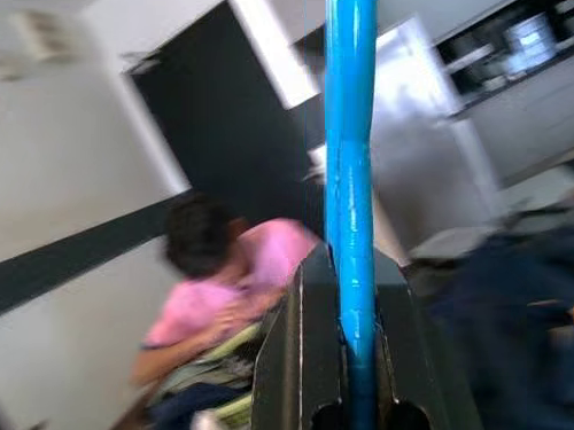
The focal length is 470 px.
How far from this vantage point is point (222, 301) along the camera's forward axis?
3.355ft

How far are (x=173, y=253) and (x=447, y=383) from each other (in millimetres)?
968

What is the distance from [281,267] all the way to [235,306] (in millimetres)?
132

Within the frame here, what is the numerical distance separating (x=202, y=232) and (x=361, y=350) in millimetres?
927

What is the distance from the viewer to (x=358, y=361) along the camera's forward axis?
0.249 ft

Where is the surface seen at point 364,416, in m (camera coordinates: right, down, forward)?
(0.012, 0.032, 0.075)

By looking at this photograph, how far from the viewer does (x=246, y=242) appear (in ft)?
3.429

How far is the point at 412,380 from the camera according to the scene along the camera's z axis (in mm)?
68

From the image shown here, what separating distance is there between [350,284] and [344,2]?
1.98 inches

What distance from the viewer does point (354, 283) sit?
80 millimetres

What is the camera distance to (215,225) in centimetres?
100.1

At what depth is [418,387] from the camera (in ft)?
0.219

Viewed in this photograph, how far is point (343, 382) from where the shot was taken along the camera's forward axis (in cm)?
7.0

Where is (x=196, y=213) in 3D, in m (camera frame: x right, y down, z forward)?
(-0.190, -0.003, 0.994)

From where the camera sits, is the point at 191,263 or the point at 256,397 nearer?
the point at 256,397

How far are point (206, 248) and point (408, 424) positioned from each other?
939 millimetres

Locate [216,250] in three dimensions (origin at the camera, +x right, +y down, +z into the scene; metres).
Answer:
(-0.147, 0.074, 0.984)

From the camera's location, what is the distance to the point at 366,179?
0.084m

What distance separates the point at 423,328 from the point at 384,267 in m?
0.016

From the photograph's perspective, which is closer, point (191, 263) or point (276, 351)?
point (276, 351)
